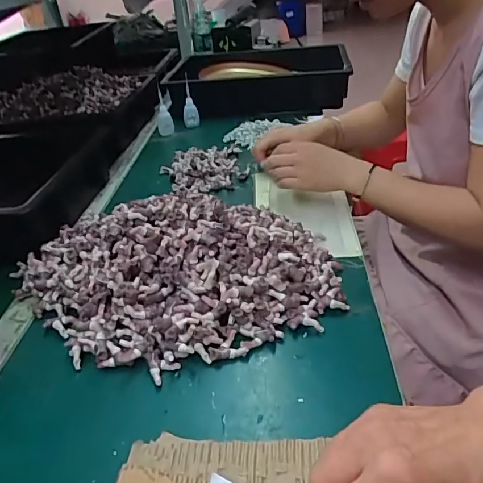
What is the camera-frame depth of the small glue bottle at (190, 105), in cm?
104.4
